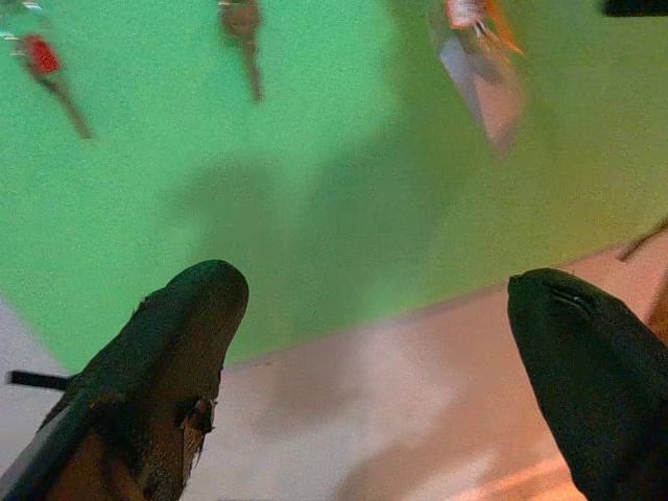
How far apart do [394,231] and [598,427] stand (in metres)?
0.26

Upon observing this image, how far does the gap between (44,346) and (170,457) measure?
291mm

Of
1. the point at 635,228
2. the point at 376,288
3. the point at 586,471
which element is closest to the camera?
the point at 586,471

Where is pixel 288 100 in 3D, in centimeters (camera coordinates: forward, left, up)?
(24.6, 2.8, 8.6)

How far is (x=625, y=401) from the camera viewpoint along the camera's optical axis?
0.06m

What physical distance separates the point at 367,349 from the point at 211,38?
29.2 centimetres

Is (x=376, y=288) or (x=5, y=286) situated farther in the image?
(x=376, y=288)

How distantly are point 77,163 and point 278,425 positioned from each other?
0.32 meters

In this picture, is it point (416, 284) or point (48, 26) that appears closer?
point (48, 26)

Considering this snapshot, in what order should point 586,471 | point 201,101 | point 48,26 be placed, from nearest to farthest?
1. point 586,471
2. point 48,26
3. point 201,101

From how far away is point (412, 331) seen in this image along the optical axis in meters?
0.41

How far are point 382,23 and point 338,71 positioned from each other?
0.04 meters

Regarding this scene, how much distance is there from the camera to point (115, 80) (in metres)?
0.21

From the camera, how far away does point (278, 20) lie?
0.22m

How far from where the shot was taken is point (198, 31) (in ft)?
0.70

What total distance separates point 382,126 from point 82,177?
179 mm

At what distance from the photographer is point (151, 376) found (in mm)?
62

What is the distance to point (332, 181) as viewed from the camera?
11.21 inches

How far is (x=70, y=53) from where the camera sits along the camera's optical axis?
8.00 inches

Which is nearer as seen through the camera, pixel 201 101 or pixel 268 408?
pixel 201 101

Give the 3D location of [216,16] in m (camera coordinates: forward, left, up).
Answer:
(0.212, 0.061, 0.117)

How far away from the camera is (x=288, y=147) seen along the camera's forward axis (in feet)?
0.86

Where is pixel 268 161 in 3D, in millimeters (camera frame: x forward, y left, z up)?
(264, 43, 55)
